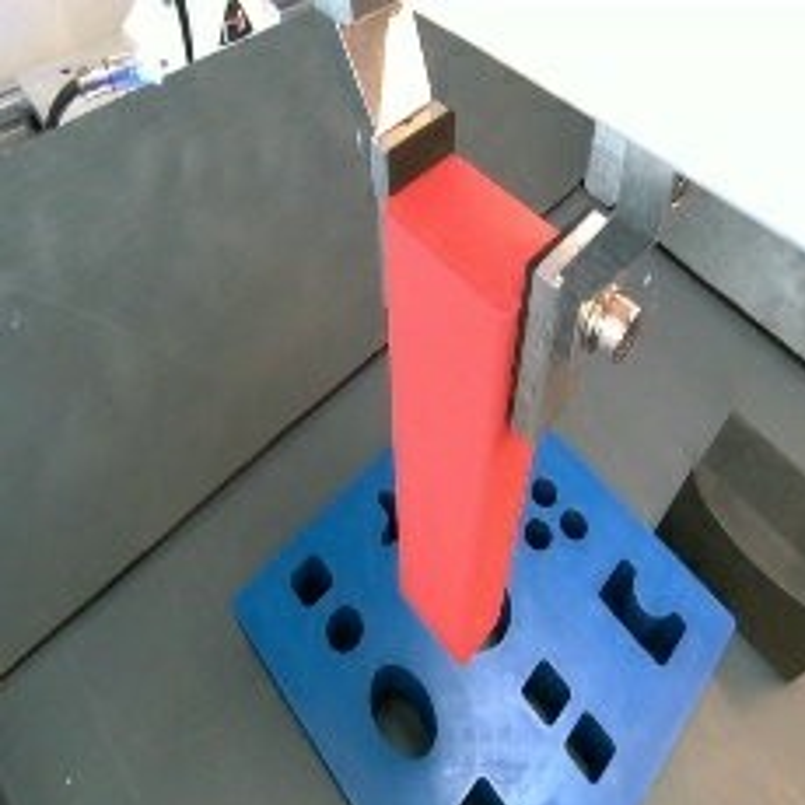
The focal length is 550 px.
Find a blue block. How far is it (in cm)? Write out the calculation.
Pixel: (547, 747)
Edges: (352, 801), (642, 528)
Apparent span = √((642 - 352)² + (801 - 528)²) = 398 px
True span ≈ 22.6 cm
Distance = focal length × true span / apparent span = 550 × 22.6 / 398 = 31.2 cm
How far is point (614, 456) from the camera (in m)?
0.461
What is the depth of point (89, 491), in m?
0.370
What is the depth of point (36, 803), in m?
0.325
